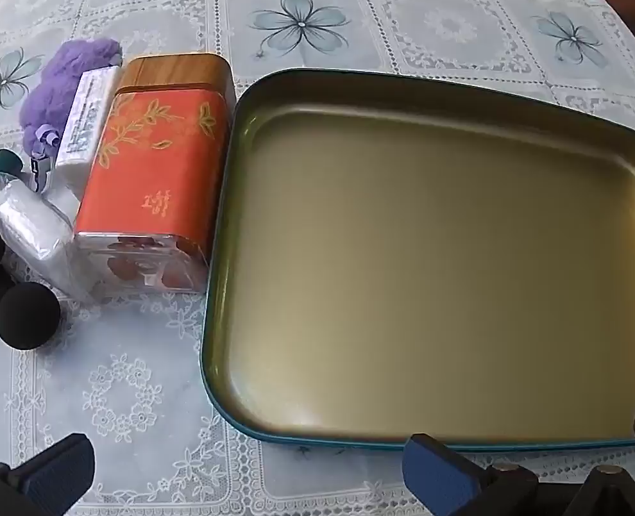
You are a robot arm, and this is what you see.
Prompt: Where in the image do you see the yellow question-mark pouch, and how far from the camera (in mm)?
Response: There isn't a yellow question-mark pouch in this view.

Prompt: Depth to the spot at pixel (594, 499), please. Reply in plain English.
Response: I'd estimate 76 mm.

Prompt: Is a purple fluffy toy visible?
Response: Yes

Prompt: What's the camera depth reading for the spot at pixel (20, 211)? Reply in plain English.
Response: It's 207 mm away.

